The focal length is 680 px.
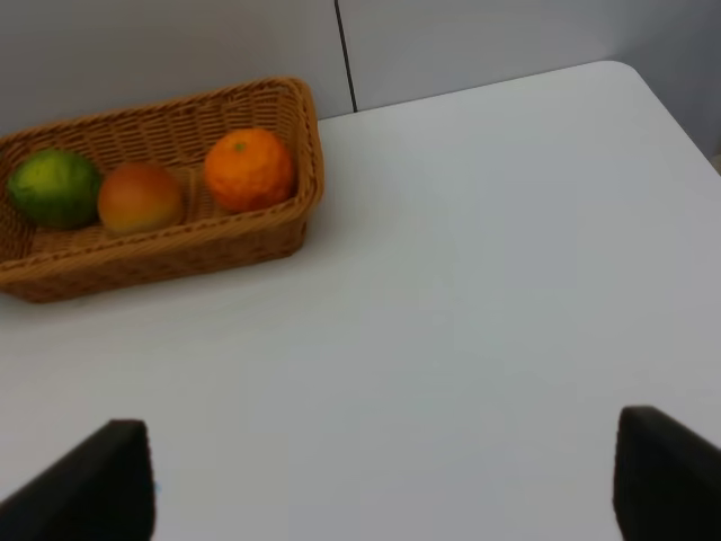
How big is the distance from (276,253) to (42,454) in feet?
0.699

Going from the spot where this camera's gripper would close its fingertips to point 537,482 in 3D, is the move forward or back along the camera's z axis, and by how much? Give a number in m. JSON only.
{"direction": "forward", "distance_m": 0.269}

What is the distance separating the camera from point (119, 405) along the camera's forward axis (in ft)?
1.529

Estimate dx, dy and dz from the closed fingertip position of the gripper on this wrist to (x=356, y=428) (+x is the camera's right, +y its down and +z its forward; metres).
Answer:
(-0.006, 0.065, 0.308)

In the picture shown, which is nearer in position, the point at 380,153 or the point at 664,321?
the point at 664,321

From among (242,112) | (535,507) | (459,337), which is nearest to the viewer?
(535,507)

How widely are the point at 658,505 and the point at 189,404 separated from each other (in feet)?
1.268

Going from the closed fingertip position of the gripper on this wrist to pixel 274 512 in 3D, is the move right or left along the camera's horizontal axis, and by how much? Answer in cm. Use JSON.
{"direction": "left", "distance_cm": 5.4}

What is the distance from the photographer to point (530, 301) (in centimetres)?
47.8

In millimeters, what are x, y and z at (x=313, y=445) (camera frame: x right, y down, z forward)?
(-28, 106, 424)

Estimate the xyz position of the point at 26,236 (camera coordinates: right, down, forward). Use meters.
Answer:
(-0.271, -0.033, 0.559)

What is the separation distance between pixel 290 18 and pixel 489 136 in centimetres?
20.1

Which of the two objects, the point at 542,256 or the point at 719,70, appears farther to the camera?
the point at 719,70

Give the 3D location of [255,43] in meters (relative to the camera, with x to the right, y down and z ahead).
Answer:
(-0.090, -0.201, 0.589)

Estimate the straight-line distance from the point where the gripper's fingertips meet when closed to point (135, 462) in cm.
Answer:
4.4

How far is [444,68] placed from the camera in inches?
25.23

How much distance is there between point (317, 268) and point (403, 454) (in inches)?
6.82

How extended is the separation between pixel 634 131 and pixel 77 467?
1.907 feet

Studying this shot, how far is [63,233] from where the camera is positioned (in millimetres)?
560

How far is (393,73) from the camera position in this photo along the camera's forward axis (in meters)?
0.637

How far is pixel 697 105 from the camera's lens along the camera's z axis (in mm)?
723

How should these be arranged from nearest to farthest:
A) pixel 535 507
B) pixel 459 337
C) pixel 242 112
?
pixel 535 507, pixel 459 337, pixel 242 112

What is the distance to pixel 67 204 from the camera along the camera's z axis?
1.727 feet

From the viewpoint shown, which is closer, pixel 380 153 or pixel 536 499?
pixel 536 499

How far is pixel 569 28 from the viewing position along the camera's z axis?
24.73 inches

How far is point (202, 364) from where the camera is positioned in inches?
18.89

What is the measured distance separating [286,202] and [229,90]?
0.155 metres
